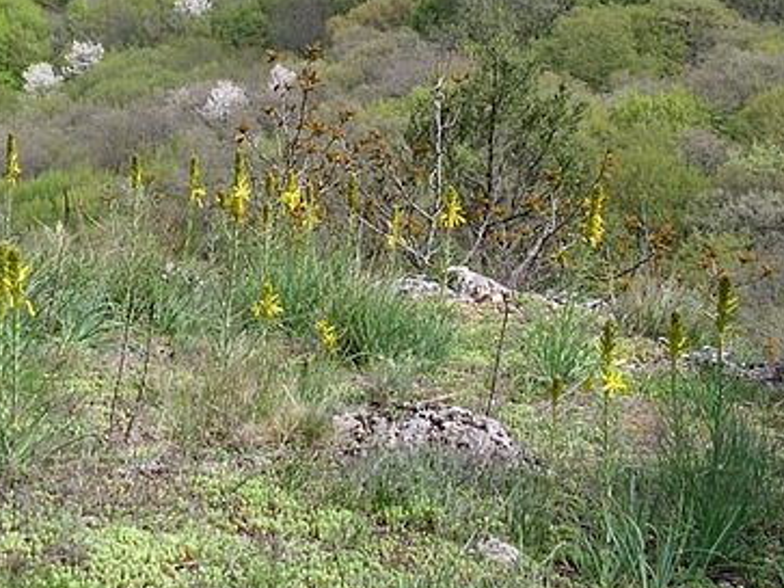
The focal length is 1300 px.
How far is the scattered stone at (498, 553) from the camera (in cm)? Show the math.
Edge pixels: (475, 543), (522, 559)
True span ≈ 12.9 cm
Span in pixels = √((522 − 475)² + (559 − 543)²) = 50 px
Distance = focal length × true span ÷ span in pixels = 1300 × 12.9 ÷ 50 = 335.4 cm
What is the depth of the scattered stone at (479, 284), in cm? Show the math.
Edge pixels: (446, 271), (512, 300)
True span ≈ 39.7 cm
Span in pixels = √((512 − 446)² + (300 − 271)²) = 72 px
Distance = focal length × true span ÷ span in pixels = 1300 × 39.7 ÷ 72 = 716.8 cm
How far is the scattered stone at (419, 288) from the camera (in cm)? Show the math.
Edge pixels: (395, 287), (448, 290)
True span ≈ 26.0 cm
Span in pixels = √((448 − 395)² + (290 − 287)²) = 53 px
Distance = focal length × true span ÷ span in pixels = 1300 × 26.0 ÷ 53 = 637.7 cm
